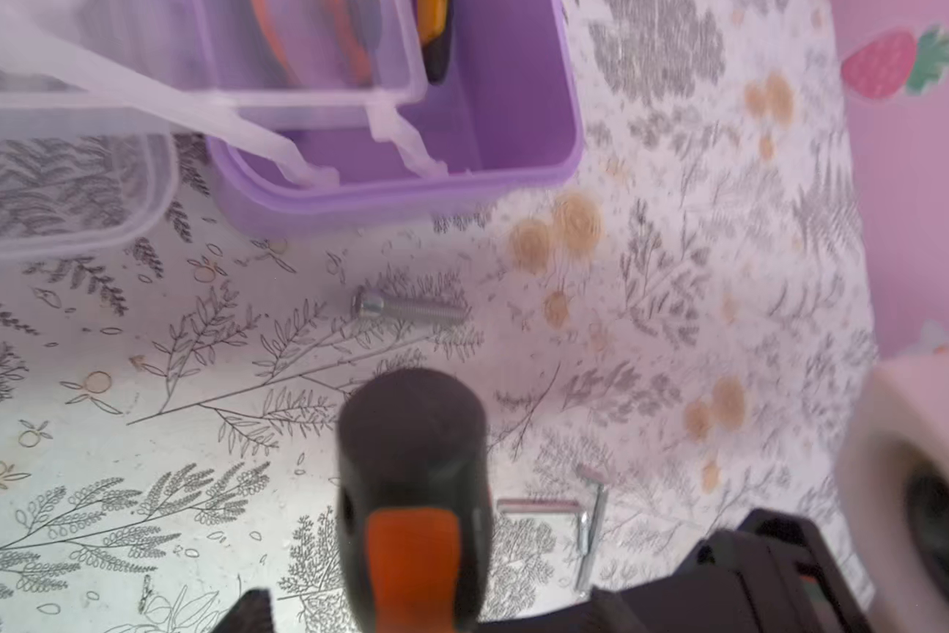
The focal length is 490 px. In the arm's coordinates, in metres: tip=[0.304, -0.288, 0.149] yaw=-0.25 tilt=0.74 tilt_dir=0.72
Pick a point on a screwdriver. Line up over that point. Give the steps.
Screwdriver: pixel (415, 488)
Spot straight below the gripper: (279, 495)
Offset right in the image ≈ -0.015 m, ignoring height (the point only appears right of the landing spot because of the viewpoint)
Offset up in the image ≈ 0.027 m
Image right, in the arm's axes = (cos(yaw), sin(yaw)) = (cos(-0.25), sin(-0.25)) = (0.969, -0.247)
Image up, in the arm's axes = (-sin(yaw), cos(yaw)) = (0.247, 0.969)
Move = offset right × image right + offset up × image up = -0.015 × (0.969, -0.247) + 0.027 × (0.247, 0.969) = (-0.008, 0.030) m
Target = tip + move = (0.304, -0.288) + (-0.008, 0.030) = (0.296, -0.258) m
Distance to move = √((-0.008)² + 0.030²) = 0.031 m
Lined up to begin with (within 0.02 m)? 0.031 ≥ 0.02, so no
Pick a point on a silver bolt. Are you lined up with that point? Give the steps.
Silver bolt: pixel (375, 305)
Spot straight below the gripper: (279, 495)
Offset right in the image ≈ 0.040 m
Offset up in the image ≈ 0.080 m
Image right, in the arm's axes = (cos(yaw), sin(yaw)) = (cos(-0.25), sin(-0.25)) = (0.969, -0.247)
Image up, in the arm's axes = (-sin(yaw), cos(yaw)) = (0.247, 0.969)
Move = offset right × image right + offset up × image up = 0.040 × (0.969, -0.247) + 0.080 × (0.247, 0.969) = (0.059, 0.068) m
Target = tip + move = (0.304, -0.288) + (0.059, 0.068) = (0.363, -0.220) m
Distance to move = √(0.059² + 0.068²) = 0.090 m
Lined up (within 0.02 m)? 0.090 ≥ 0.02, so no
